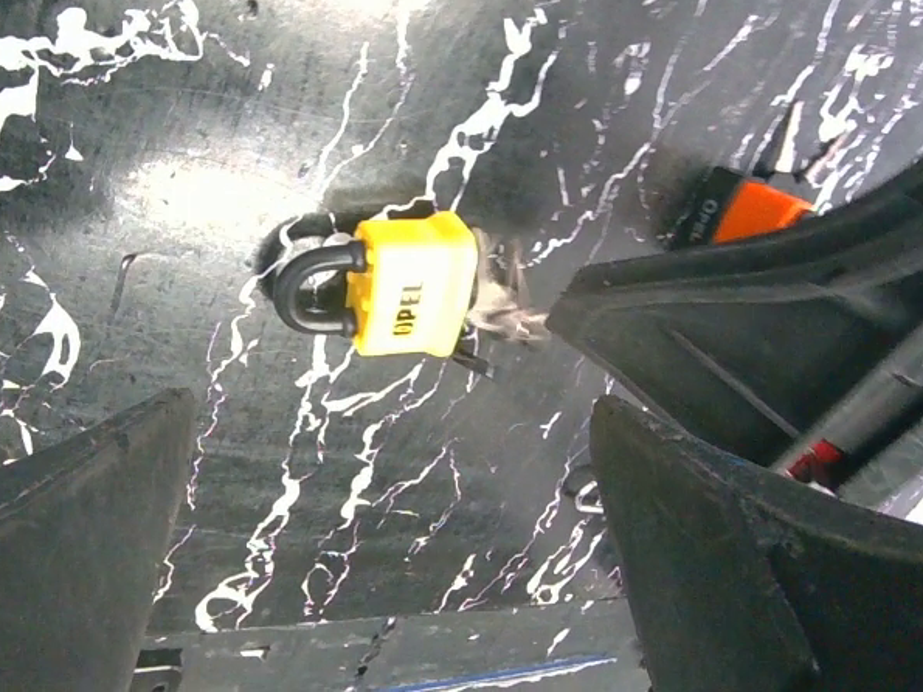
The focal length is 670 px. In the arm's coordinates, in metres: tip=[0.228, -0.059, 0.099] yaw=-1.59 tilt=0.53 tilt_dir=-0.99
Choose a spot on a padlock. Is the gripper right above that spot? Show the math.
Padlock: at (413, 281)
Going straight down, the gripper lands at: (268, 241)
Gap right in the picture ≈ 0.038 m
Gap up in the picture ≈ -0.010 m
Picture right, in the arm's axes = (cos(yaw), sin(yaw)) = (cos(-1.59), sin(-1.59)) = (-0.019, -1.000)
Picture up, in the arm's axes = (-sin(yaw), cos(yaw)) = (1.000, -0.019)
Move = gap right * picture right + gap up * picture up = 0.038 * (-0.019, -1.000) + (-0.010) * (1.000, -0.019) = (-0.011, -0.038) m
Goal = tip + move = (0.228, -0.059) + (-0.011, -0.038) = (0.217, -0.097) m
Distance to move = sqrt((-0.011)^2 + (-0.038)^2) = 0.040 m
Lined up (within 0.02 m)? 0.040 >= 0.02, so no
